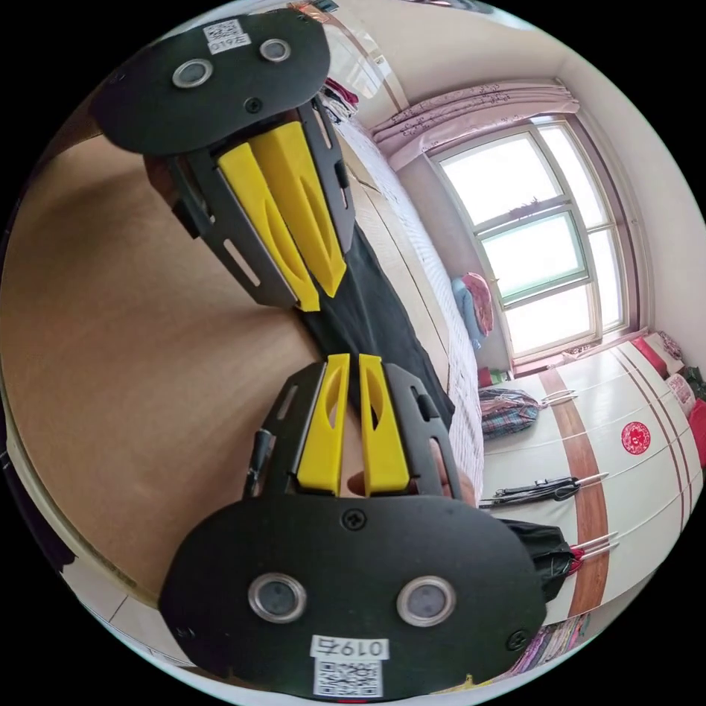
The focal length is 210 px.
Seen from the camera, the point at <189, 459> lies at a depth of 10.2 centimetres.
In camera coordinates, the point at <214, 497> has a depth of 10.6 centimetres.
The estimated depth of the point at <505, 284> from the camera is 264.8 centimetres.
From the lens, the point at <368, 264> is about 38.1 centimetres away.
From the lens, the point at <425, 205> is about 227.3 centimetres away.
Along the camera's viewing axis, the point at <507, 220> is 214.7 centimetres out.
The vector from the point at <425, 205> to the point at <507, 220> has a length of 125.2 centimetres.
Relative to the camera, the point at <262, 378> sits at a depth of 16.7 centimetres.
